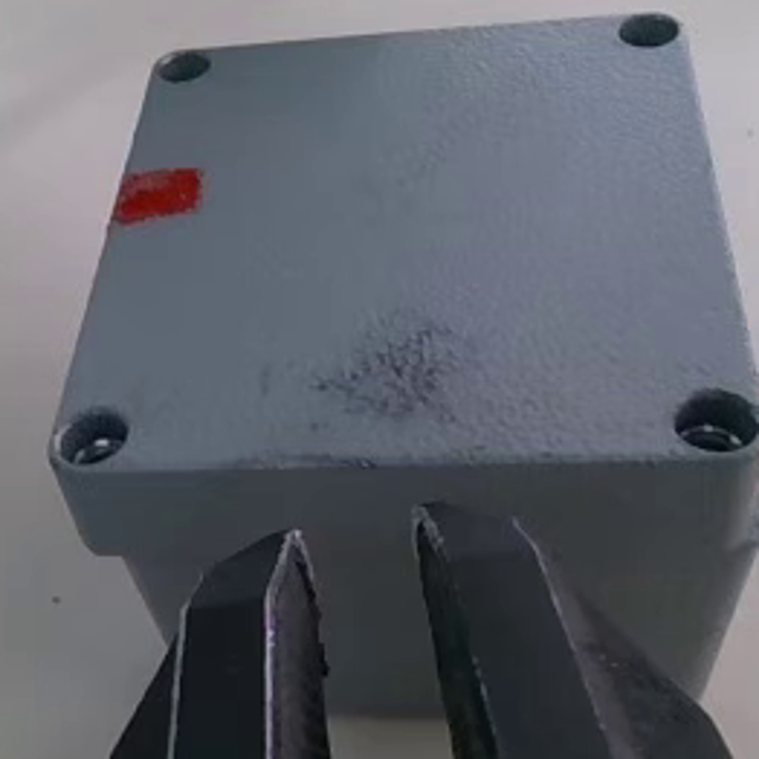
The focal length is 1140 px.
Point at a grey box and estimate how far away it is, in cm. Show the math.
Position in the image: (415, 267)
Edge pixels: (66, 399), (747, 347)
Span in pixels = √((747 - 66)² + (399 - 347)²) = 683 px
True span ≈ 6.5 cm
Depth = focal length · true span / span in pixels = 1140 · 6.5 / 683 = 10.8 cm
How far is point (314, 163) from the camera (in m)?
0.13
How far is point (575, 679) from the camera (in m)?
0.07
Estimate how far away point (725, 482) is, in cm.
9.8
